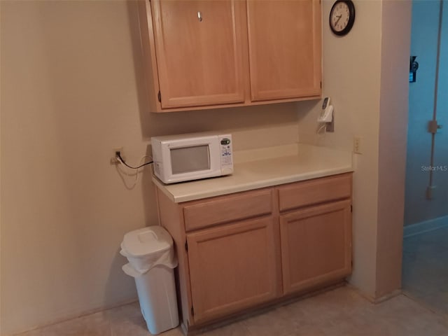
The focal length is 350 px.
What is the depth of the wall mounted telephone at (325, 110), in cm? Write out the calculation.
Opposite edges: (328, 97), (324, 123)
True span across the line of sight: about 18.2 cm
Span in the image = sqrt((328 - 324)^2 + (123 - 97)^2) = 26 px
Depth = focal length * true span / span in the image = 350 * 18.2 / 26 = 245.0 cm
